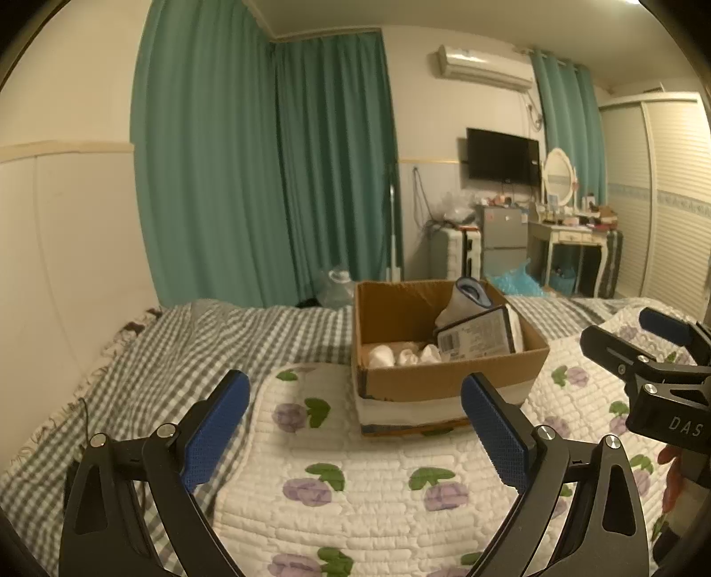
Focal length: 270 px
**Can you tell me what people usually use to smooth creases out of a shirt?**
A clothes iron

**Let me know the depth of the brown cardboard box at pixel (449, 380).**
Roughly 238 millimeters

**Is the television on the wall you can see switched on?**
No, its screen is dark.

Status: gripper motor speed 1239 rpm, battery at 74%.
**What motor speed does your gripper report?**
My gripper motor speed is 1239 rpm.

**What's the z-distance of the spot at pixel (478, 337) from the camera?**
Roughly 301 millimeters

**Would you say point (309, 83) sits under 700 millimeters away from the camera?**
Nope

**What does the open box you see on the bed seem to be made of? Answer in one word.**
Cardboard

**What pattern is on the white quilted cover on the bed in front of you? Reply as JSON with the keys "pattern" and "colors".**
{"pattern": "flowers with leaves", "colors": ["purple", "green"]}

